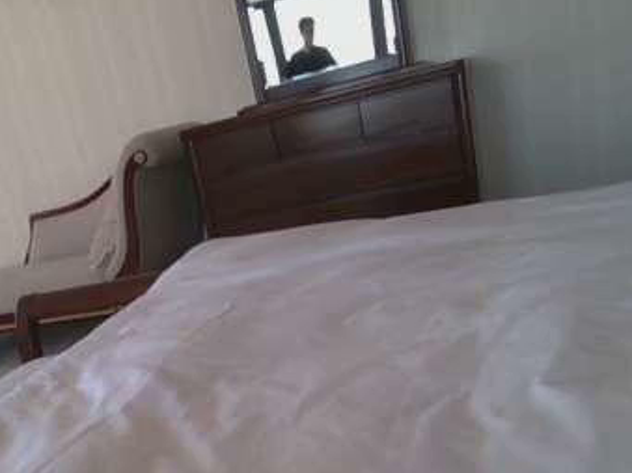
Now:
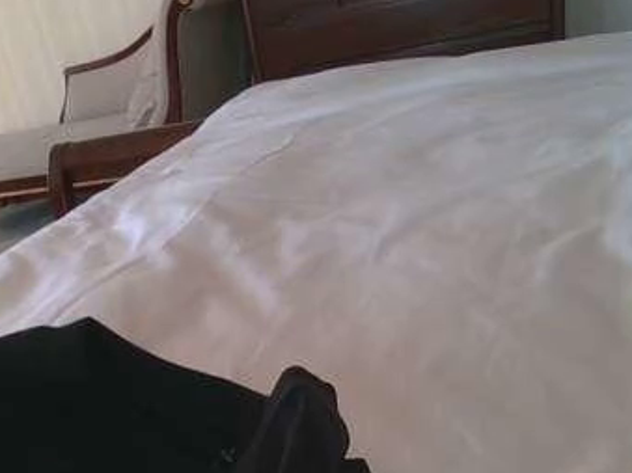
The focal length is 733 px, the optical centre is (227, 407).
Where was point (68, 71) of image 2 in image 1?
[32, 217]
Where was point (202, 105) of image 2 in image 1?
[157, 252]
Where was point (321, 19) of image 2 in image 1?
[263, 172]
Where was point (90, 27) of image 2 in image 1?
[53, 178]
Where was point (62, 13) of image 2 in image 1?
[27, 167]
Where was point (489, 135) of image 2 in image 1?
[392, 304]
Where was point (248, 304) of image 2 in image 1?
[191, 464]
